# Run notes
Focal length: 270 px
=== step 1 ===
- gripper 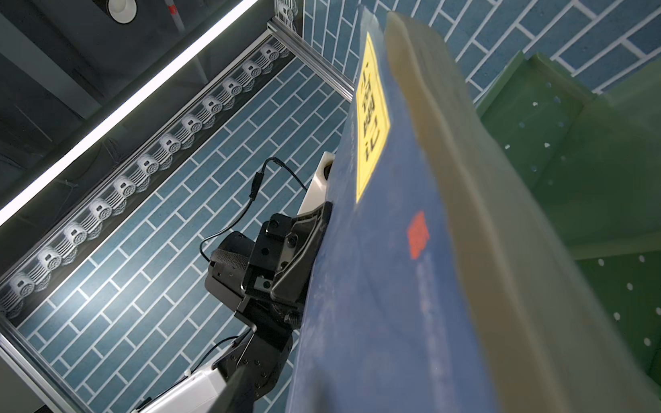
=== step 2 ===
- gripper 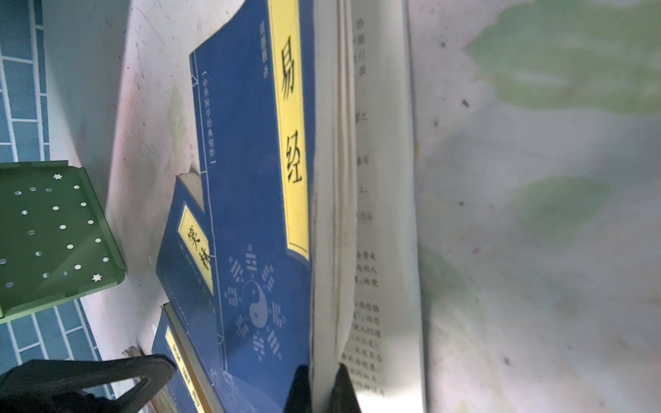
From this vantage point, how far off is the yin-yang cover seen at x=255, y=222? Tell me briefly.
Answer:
I'd estimate 0.134 meters.
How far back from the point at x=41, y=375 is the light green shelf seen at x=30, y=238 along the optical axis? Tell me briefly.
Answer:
Just about 0.196 meters.
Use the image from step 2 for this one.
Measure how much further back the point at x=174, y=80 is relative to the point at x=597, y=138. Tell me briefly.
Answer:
Depth difference is 0.124 meters.
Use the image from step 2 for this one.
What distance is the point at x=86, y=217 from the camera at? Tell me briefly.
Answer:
0.371 meters, roughly.
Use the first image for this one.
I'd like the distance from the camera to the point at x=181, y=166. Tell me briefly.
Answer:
That's 0.735 meters.
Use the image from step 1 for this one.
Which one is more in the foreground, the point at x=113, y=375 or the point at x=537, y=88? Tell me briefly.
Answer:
The point at x=537, y=88, it seems.
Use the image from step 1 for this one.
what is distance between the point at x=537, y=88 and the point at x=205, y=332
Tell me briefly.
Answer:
I'd say 0.741 meters.
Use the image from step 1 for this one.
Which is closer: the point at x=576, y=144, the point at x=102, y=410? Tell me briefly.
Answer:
That's the point at x=576, y=144.
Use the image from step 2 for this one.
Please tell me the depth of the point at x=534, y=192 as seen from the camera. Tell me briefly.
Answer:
I'd say 0.085 meters.
